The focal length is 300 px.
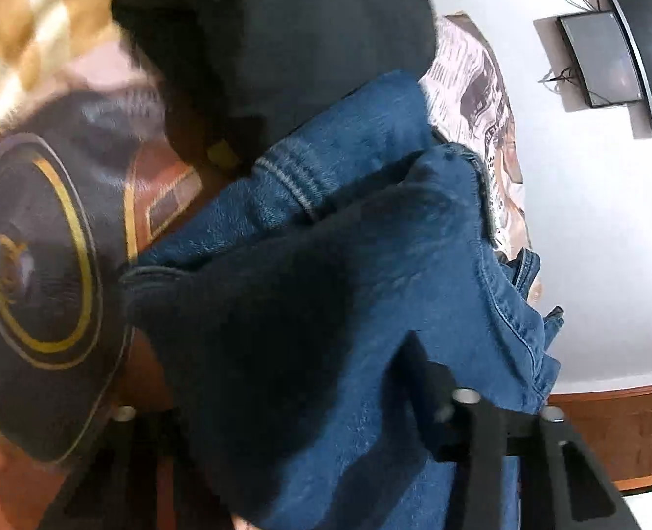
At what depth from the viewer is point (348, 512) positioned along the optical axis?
80 mm

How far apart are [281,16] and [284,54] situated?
0.017 metres

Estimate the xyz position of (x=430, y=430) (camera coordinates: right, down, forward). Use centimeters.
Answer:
(2.7, 4.4, 6.7)

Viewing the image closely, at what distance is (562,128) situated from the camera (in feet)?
2.824

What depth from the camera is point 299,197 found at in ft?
0.355

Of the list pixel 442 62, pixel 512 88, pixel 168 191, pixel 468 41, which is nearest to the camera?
pixel 168 191

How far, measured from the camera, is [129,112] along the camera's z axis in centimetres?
11.2

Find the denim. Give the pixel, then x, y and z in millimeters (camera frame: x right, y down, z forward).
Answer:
(362, 338), at (10, 21, 83)

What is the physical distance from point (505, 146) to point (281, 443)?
64.5cm

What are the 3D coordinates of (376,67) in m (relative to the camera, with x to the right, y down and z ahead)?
(0.027, -0.111, 0.141)

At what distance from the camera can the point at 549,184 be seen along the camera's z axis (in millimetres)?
1034

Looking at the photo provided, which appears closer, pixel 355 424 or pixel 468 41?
pixel 355 424

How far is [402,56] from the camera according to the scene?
17.6cm

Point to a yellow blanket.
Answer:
[19,20]

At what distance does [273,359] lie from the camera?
0.270 ft

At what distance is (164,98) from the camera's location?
121 mm

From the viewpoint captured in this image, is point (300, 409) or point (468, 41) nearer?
point (300, 409)

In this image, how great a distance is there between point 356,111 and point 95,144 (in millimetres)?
123

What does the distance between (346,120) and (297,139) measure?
24 millimetres

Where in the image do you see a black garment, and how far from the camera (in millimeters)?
(288, 30), 91 millimeters
